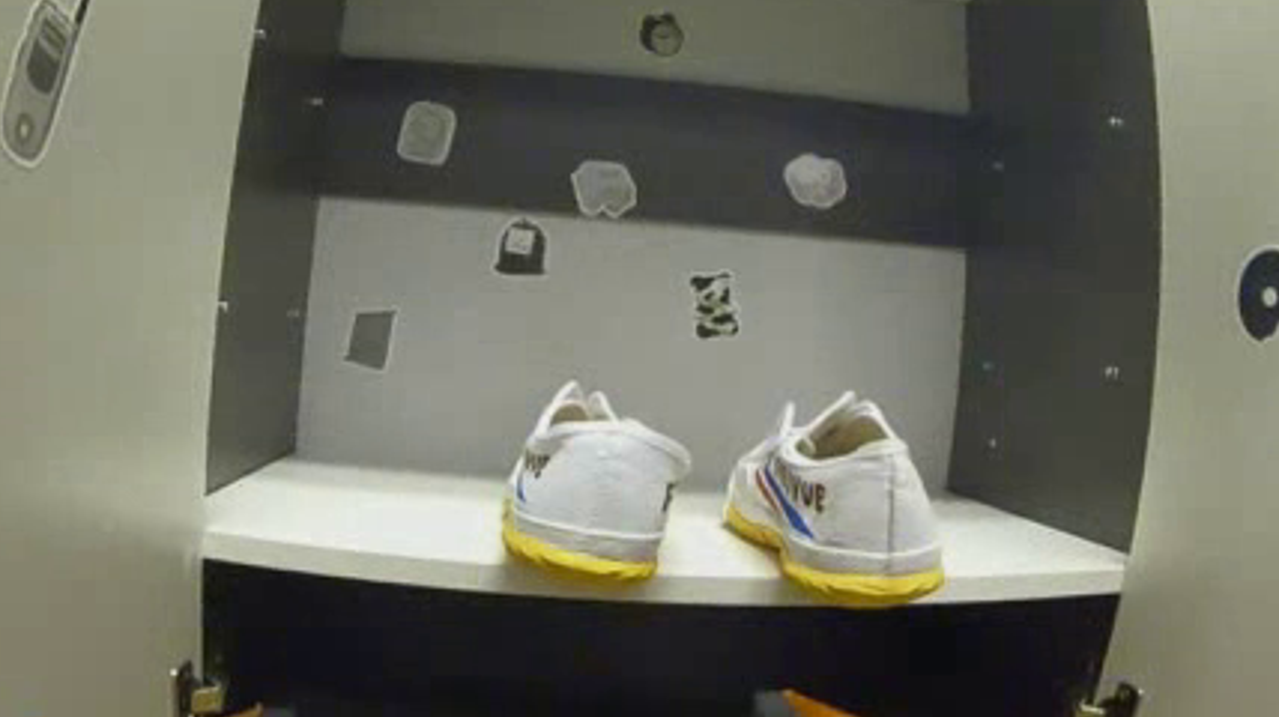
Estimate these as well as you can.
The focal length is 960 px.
[request] If you cut the photo vertically between the white shoe seen at (599, 467) and the white sneaker seen at (826, 488), would the white sneaker seen at (826, 488) be on the right-hand piece?
(A) yes (B) no
[reply] A
[request] If the white shoe seen at (599, 467) is tapped gently on its left side as the camera sees it, so it shifts a bit, are the white sneaker seen at (826, 488) and the white shoe seen at (599, 467) further apart or closer together afterwards?
(A) closer together (B) further apart
[reply] A
